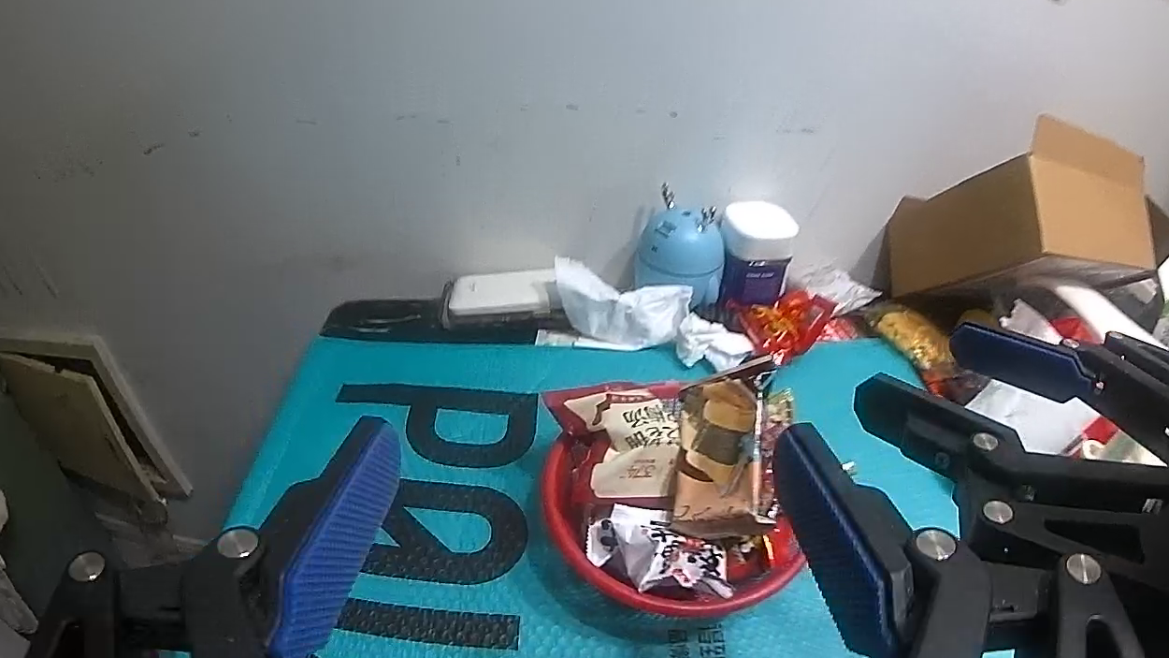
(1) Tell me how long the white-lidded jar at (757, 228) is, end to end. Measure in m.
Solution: I'd guess 0.101 m.
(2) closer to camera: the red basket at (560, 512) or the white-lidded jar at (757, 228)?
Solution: That would be the red basket.
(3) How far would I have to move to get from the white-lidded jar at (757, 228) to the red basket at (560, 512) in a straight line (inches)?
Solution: Roughly 13.0 in in a straight line.
